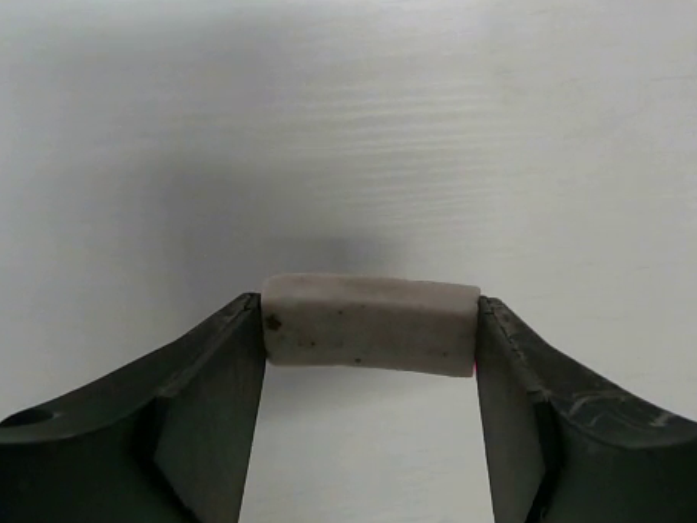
Q: What's the camera's distance to the spot at x=49, y=413?
A: 0.079 metres
Q: The spot at x=693, y=9 and the spot at x=229, y=387: which one is nearer to the camera?
A: the spot at x=229, y=387
Q: Work out which of the spot at x=416, y=244 and the spot at x=406, y=51 is closer to the camera.
A: the spot at x=406, y=51
Q: At what distance from the camera does the spot at x=115, y=284 appear?
A: 0.202 metres
Q: depth from camera for the spot at x=223, y=286
A: 0.208 metres
Q: Could you tell me how far apart the spot at x=49, y=413 and the spot at x=416, y=244 really are?
A: 0.150 metres
Q: Distance between the spot at x=223, y=286 and the spot at x=229, y=387 please
A: 0.097 metres
